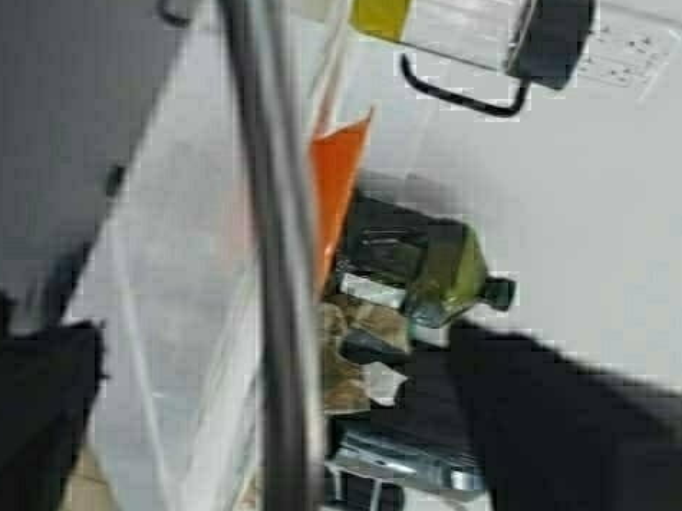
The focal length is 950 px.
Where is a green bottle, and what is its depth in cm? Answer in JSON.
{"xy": [411, 261], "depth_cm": 117.1}
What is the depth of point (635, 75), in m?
0.943
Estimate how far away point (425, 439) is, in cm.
155.7
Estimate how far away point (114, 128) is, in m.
0.217
